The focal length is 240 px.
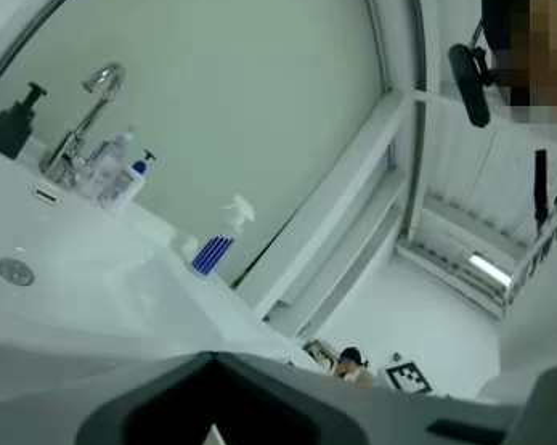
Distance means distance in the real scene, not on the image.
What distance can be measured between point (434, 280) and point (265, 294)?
12.891 ft

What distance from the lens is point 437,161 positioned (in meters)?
2.607

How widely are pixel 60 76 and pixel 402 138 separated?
8.632 ft

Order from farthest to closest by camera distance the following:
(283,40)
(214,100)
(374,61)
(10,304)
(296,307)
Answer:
(296,307)
(374,61)
(283,40)
(214,100)
(10,304)

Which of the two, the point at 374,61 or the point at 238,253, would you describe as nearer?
the point at 238,253

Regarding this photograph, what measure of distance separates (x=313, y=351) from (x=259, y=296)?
5.882 feet

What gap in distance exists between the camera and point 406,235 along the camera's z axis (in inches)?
162.68

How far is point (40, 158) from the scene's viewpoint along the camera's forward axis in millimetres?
341

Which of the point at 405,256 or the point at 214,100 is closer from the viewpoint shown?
the point at 214,100

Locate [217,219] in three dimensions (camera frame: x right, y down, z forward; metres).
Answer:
(-0.291, -0.017, 1.141)

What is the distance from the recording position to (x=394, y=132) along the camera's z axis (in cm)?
190.5

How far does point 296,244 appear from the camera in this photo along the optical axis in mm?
1583

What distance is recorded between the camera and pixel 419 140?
2.450 metres

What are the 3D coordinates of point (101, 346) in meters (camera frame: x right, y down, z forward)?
(-0.130, 0.096, 0.138)

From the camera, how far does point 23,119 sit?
0.258 m

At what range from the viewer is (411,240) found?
4152 millimetres

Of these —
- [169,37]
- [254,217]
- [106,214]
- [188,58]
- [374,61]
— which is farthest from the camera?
[374,61]

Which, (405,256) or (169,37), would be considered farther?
(405,256)

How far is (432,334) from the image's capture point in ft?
12.439

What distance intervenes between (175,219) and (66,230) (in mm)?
590

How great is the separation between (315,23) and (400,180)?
2.047 m

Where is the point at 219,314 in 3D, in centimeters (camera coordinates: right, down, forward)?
(-11.5, 18.6, 45.7)

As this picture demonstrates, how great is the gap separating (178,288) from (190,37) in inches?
30.77
